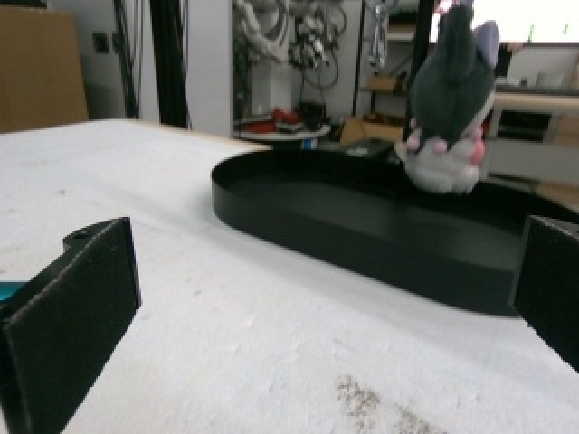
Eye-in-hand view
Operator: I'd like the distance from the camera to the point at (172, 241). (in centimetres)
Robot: 28.4
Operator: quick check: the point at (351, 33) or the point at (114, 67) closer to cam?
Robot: point at (114, 67)
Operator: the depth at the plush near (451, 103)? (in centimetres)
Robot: 28.0
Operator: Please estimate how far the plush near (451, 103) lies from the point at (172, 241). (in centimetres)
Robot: 22.2
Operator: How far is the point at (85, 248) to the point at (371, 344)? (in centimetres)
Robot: 15.6
